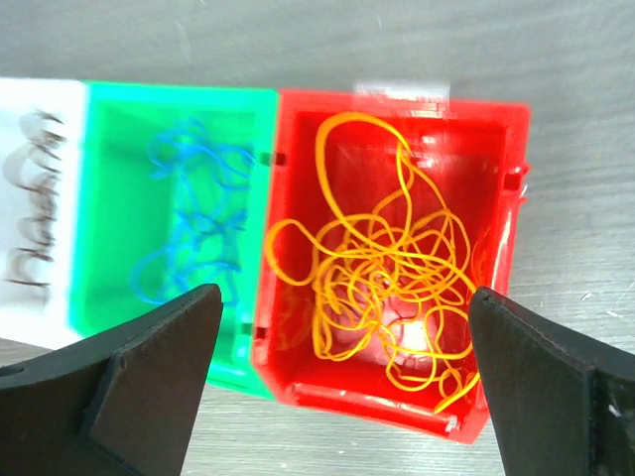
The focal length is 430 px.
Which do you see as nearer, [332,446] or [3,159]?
[332,446]

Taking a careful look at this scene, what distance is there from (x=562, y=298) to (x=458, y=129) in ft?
0.42

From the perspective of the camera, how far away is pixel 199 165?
323 mm

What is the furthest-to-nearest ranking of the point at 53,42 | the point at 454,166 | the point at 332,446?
the point at 53,42 → the point at 332,446 → the point at 454,166

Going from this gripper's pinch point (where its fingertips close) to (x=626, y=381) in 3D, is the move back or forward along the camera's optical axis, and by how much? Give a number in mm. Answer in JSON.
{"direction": "back", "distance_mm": 86}

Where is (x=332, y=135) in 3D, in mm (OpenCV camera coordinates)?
(10, -60, 253)

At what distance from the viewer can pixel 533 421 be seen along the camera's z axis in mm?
94

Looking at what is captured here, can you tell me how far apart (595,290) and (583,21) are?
16.3 cm

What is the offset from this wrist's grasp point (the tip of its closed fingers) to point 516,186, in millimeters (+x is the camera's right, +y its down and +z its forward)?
(84, -44, 44)

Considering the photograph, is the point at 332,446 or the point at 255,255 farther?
the point at 332,446

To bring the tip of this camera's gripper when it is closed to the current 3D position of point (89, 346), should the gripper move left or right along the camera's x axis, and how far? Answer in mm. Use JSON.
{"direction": "left", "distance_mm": 57}

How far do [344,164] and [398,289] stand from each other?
0.09m

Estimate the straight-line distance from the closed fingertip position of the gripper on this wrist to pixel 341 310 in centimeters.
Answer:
13.7

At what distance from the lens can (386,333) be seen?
0.916 feet

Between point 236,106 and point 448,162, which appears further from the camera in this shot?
point 448,162

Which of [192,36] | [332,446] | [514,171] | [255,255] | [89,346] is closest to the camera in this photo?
[89,346]

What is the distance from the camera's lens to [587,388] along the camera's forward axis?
0.237 ft

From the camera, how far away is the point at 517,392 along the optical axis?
0.341 ft

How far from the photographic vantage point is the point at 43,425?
0.07 metres

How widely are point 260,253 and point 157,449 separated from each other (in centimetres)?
13.0

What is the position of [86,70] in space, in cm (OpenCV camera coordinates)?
(-18.5, -13.5, 36.1)

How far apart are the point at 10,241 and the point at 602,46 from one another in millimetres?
443

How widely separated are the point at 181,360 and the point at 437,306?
182 millimetres

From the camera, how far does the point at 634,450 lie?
6.0 centimetres

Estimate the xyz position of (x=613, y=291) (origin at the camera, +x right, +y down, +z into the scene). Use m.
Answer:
(0.177, 0.032, 0.241)

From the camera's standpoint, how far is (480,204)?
0.26 m

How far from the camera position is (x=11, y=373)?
7.9 cm
